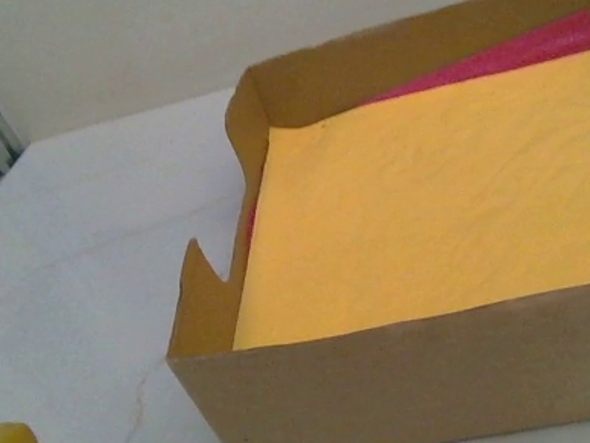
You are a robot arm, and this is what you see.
1. in the picture how much farther away pixel 201,288 is than the open cardboard box located at 494,361
0.053 m
2. which is deeper pixel 502,166 or pixel 192,423
Pixel 502,166
3. does pixel 549,312 sit closer to the lens than pixel 70,439 does
Yes
4. Find the distance between pixel 148,334 and the camera.
0.266 m
5. Can you tell if pixel 12,175 is more than 0.34 m away from the camera?
Yes
6. Distance, the open cardboard box located at 494,361 to pixel 12,175?
0.414 m
